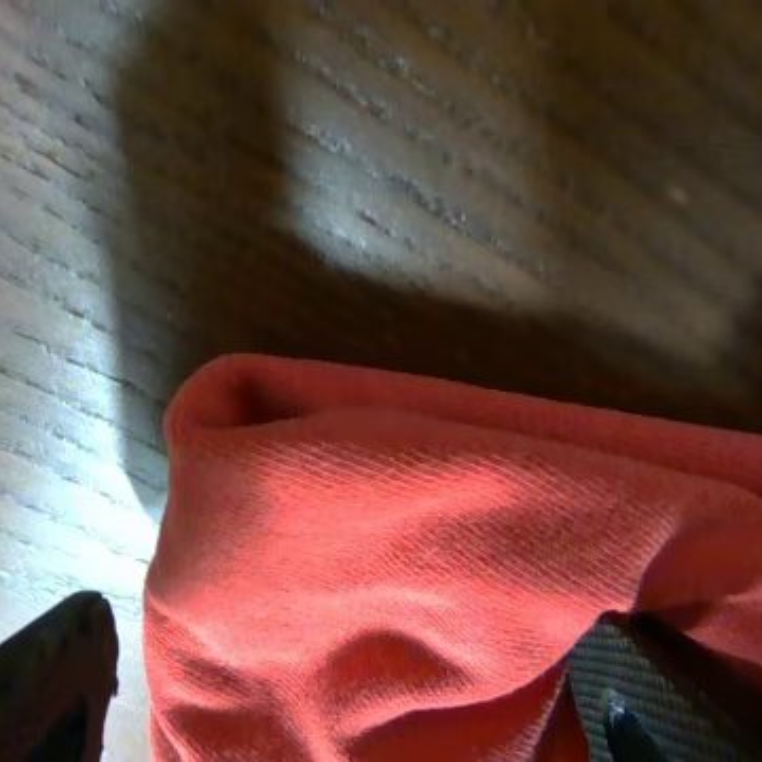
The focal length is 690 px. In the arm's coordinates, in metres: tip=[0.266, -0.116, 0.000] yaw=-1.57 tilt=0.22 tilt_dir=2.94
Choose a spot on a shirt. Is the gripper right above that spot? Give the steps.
Shirt: pixel (506, 553)
Spot straight below the gripper: (334, 625)
Offset right in the picture ≈ 0.020 m
Offset up in the picture ≈ 0.021 m
Picture right, in the arm's axes = (cos(yaw), sin(yaw)) = (cos(-1.57), sin(-1.57)) = (0.001, -1.000)
Picture up, in the arm's axes = (-sin(yaw), cos(yaw)) = (1.000, 0.001)
Move = offset right × picture right + offset up × picture up = 0.020 × (0.001, -1.000) + 0.021 × (1.000, 0.001) = (0.021, -0.020) m
Goal = tip + move = (0.266, -0.116) + (0.021, -0.020) = (0.287, -0.136) m
Distance to move = √(0.021² + (-0.020)²) = 0.029 m
Lined up (within 0.02 m)? 0.029 ≥ 0.02, so no
